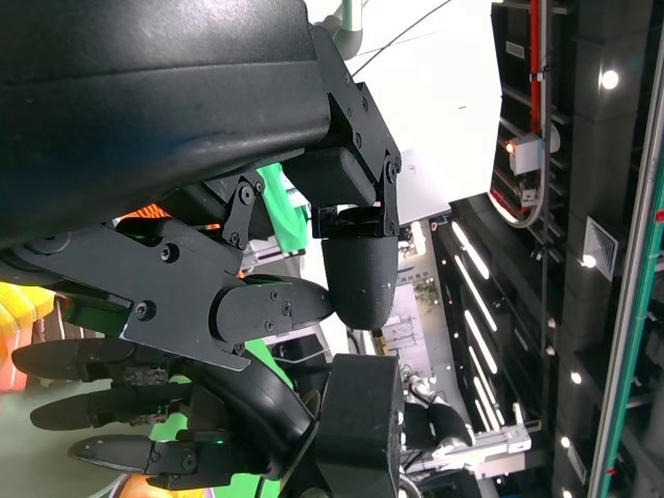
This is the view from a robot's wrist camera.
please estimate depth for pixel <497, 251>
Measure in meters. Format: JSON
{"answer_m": 5.912}
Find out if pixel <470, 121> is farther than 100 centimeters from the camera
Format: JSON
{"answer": true}
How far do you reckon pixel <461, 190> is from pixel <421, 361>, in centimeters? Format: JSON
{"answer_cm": 401.9}
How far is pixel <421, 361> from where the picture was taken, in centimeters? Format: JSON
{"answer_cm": 597.6}
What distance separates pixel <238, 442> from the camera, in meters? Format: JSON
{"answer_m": 0.279}
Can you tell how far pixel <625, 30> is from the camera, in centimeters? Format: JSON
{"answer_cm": 299.2}
